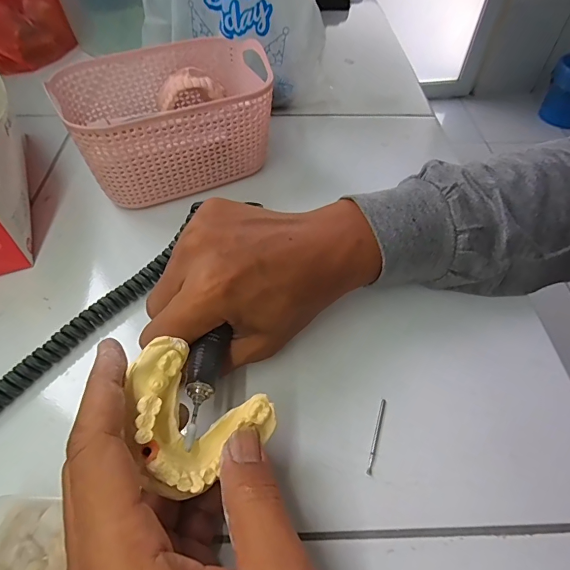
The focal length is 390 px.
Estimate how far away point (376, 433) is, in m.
0.228
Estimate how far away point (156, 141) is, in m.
0.316
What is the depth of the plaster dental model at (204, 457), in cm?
19.0
